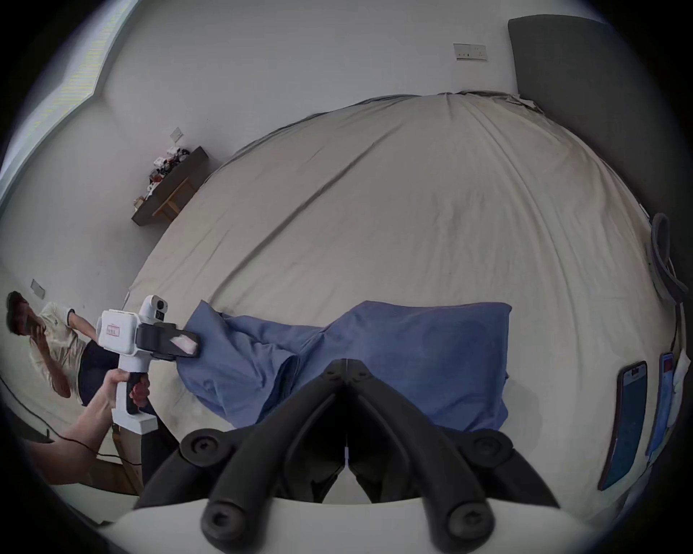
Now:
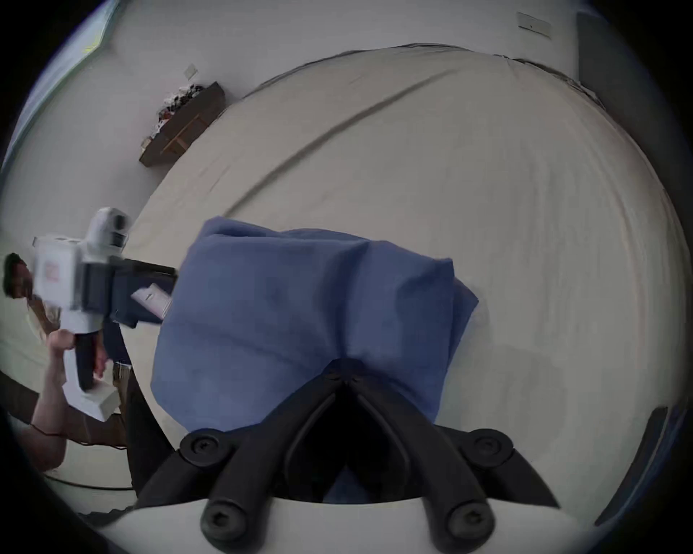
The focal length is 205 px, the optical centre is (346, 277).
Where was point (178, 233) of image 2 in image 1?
[186, 293]
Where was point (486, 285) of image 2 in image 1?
[391, 309]
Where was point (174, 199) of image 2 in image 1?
[176, 263]
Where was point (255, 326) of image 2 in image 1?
[257, 349]
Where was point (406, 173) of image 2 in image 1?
[345, 243]
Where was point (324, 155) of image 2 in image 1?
[292, 233]
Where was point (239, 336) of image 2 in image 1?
[247, 356]
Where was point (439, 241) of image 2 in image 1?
[362, 287]
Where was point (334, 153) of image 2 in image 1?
[299, 231]
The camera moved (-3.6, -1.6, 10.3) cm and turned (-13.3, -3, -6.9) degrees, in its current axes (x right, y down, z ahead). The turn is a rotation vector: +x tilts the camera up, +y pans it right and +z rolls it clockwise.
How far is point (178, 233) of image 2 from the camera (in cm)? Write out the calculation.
Same point in image 1: (186, 293)
Lens distortion: too large to triangulate
Depth ≈ 29.8 cm
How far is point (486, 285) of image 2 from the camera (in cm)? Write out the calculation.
Same point in image 1: (391, 309)
Lens distortion: too large to triangulate
Depth ≈ 12.0 cm
